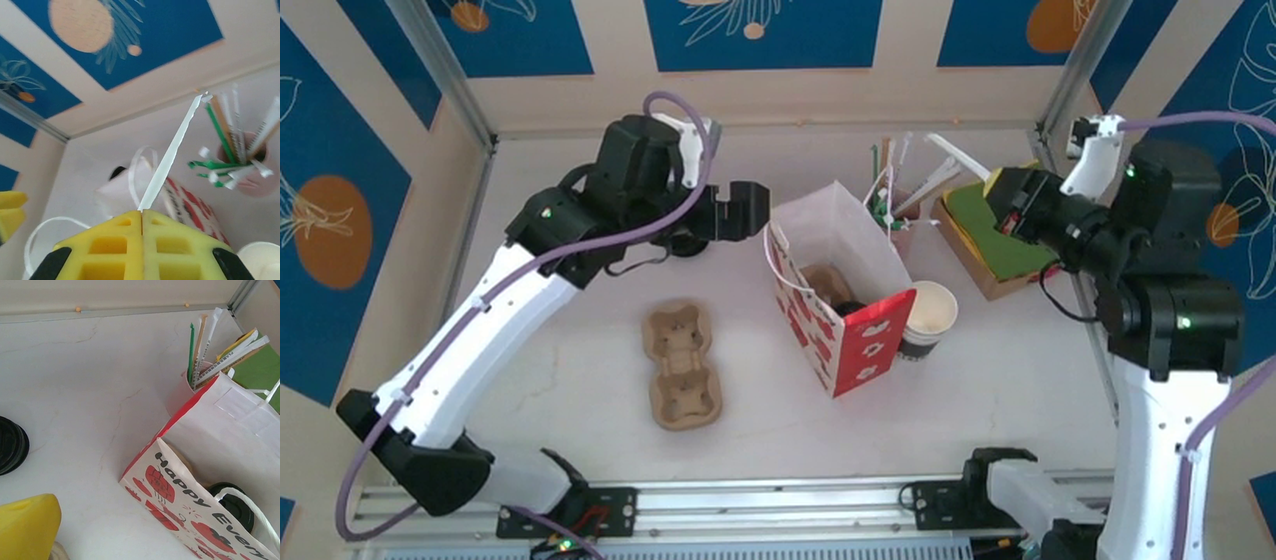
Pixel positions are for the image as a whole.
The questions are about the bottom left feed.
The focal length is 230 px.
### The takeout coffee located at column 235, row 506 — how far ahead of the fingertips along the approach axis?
Around 18.2 centimeters

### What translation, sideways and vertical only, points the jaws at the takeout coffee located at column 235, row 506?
Right: 9.4 centimeters, down: 19.2 centimeters

